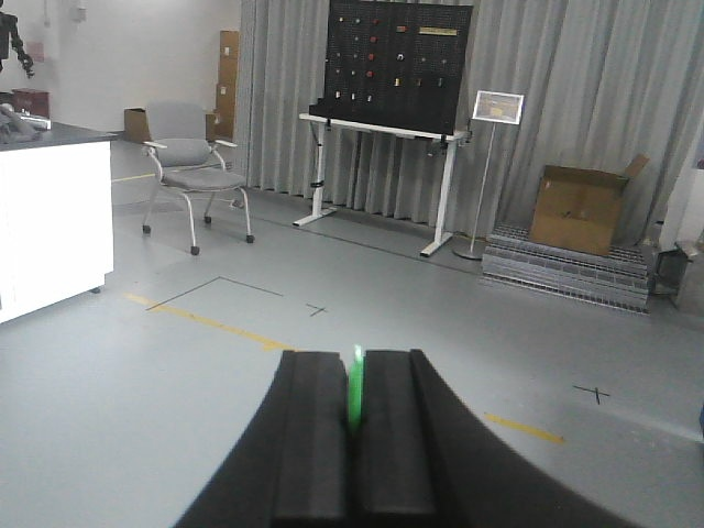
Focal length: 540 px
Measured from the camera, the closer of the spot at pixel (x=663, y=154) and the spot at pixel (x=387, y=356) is the spot at pixel (x=387, y=356).
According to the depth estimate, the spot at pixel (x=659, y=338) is 2.8 m from the camera.
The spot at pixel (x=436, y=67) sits 3.4 m from the camera.
